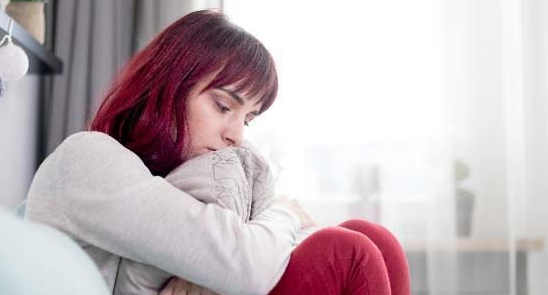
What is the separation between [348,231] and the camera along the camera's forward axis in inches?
35.6

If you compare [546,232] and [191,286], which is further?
[546,232]

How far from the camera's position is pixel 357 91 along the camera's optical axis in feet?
8.05

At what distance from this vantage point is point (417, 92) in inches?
96.5

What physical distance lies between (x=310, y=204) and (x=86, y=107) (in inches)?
37.1

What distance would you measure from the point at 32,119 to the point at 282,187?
0.98 meters

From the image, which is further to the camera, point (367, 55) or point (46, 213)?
point (367, 55)

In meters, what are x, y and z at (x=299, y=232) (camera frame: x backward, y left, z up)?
(-1.15, -0.05, -0.16)

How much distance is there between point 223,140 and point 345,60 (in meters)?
1.44

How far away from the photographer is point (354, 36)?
2479 mm

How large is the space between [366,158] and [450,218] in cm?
39

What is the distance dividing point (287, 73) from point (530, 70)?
96 cm

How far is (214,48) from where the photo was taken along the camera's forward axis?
3.62 feet

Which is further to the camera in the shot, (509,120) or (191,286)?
(509,120)

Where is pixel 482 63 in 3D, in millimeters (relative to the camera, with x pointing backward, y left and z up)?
(-2452, -823, 332)

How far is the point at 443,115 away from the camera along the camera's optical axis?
7.96 feet

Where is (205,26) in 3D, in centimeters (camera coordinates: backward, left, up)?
(-113, 13, 22)

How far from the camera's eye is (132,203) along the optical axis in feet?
2.62

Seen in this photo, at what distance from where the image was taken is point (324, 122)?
8.03 feet

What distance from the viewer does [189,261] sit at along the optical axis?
2.59ft

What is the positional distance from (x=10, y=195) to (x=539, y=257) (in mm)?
1968
